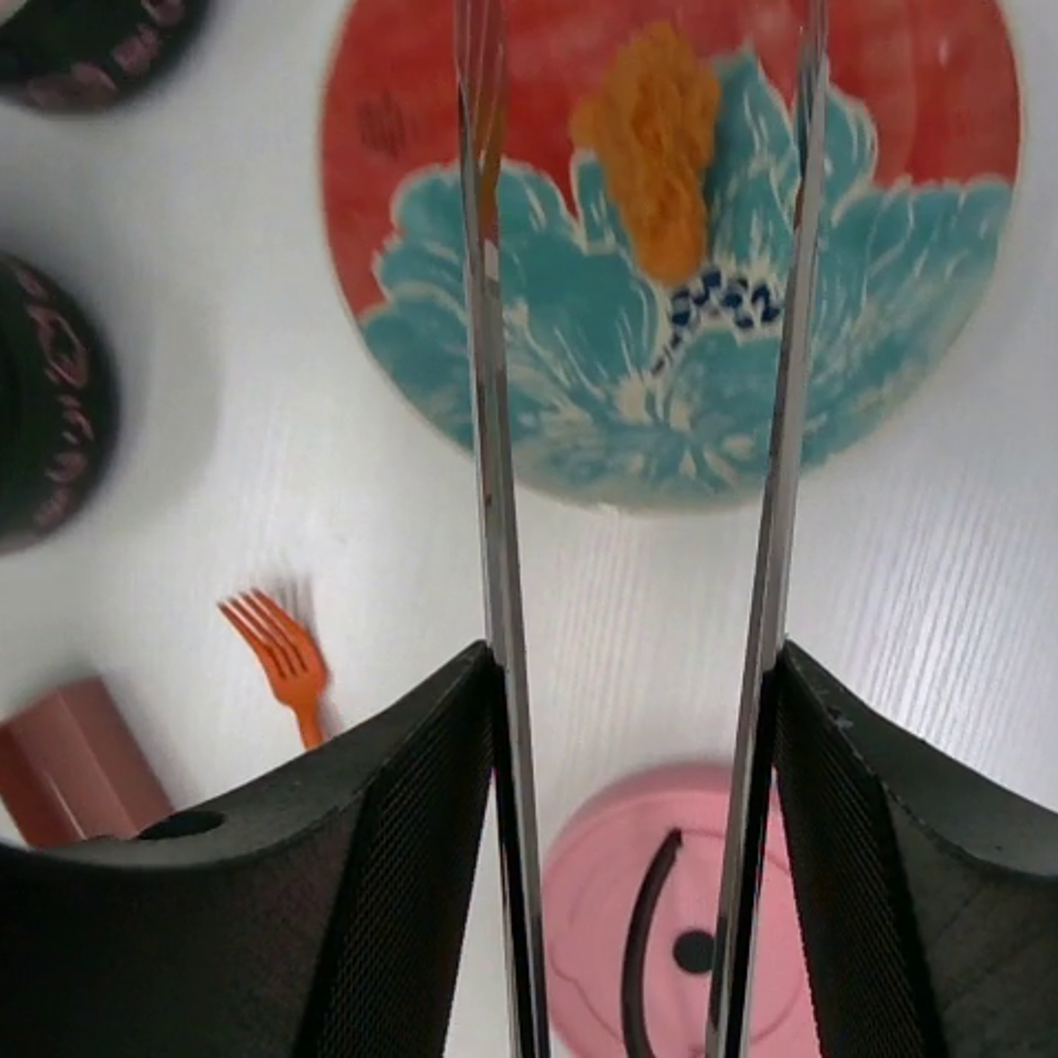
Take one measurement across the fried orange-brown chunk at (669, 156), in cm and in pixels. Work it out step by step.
True span ≈ 5.5 cm
Endpoints: (617, 56), (707, 228)
Span in pixels = sqrt((707 - 617)^2 + (228 - 56)^2) = 194 px
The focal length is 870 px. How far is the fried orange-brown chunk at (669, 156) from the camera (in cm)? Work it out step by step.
Distance from the camera = focal length * true span / span in pixels = 870 * 5.5 / 194 = 24.7 cm
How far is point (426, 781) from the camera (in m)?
0.096
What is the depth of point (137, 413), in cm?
32.1
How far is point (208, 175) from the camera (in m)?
0.307
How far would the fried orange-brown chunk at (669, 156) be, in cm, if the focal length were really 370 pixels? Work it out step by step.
Distance from the camera = focal length * true span / span in pixels = 370 * 5.5 / 194 = 10.5 cm
